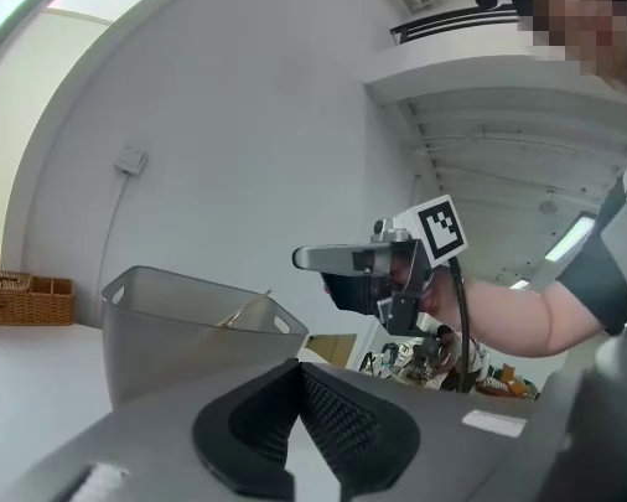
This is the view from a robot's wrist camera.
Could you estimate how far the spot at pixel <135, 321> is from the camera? Around 16.8 cm.
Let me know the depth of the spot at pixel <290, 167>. Around 83.7 cm.
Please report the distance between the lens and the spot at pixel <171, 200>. Around 52.6 cm.
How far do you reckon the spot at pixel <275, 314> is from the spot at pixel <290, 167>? Around 66.2 cm.
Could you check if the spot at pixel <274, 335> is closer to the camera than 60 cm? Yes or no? Yes.
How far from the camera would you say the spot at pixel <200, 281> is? Around 44.0 cm.
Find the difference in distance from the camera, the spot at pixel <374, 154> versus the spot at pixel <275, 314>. Around 81.5 cm.
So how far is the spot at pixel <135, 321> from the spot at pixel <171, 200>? Around 51.0 cm.
